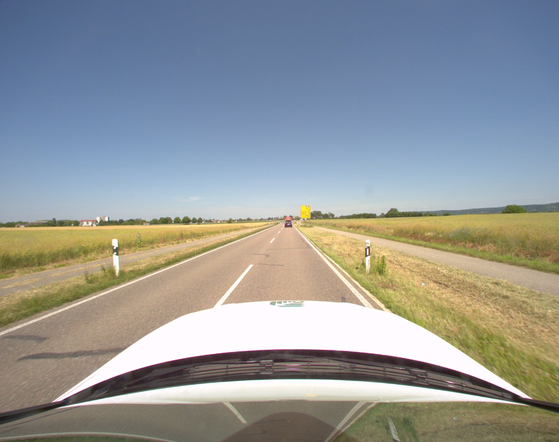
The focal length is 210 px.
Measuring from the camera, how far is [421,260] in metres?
8.12

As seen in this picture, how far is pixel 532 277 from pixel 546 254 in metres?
3.76

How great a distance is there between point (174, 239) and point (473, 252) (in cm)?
2290

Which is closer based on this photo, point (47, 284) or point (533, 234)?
point (47, 284)

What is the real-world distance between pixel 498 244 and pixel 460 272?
6.24 m

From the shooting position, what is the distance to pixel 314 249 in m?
11.3

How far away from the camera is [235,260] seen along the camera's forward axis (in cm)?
854

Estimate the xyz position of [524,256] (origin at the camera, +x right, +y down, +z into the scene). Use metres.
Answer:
(9.77, 1.41, 8.24)

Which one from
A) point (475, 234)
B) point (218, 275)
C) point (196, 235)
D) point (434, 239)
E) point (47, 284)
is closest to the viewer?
point (218, 275)

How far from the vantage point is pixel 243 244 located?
14.7 metres

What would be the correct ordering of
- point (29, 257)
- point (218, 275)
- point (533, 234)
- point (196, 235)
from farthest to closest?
point (196, 235) → point (29, 257) → point (533, 234) → point (218, 275)

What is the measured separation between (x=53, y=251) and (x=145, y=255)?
3.81 meters

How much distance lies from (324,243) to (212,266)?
26.6 ft

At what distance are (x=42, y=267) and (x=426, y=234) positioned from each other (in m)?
21.8

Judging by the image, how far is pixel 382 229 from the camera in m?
23.6

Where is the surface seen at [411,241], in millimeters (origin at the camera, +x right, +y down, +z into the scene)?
(9235, 1398, 14666)

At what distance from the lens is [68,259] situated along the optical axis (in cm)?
1159

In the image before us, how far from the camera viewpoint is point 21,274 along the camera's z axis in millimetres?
8276

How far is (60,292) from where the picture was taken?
4.83m

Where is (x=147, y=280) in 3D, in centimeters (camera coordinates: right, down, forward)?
(-362, 162, 593)

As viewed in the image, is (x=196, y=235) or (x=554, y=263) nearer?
(x=554, y=263)

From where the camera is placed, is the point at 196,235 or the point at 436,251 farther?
the point at 196,235

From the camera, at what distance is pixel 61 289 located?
547 centimetres
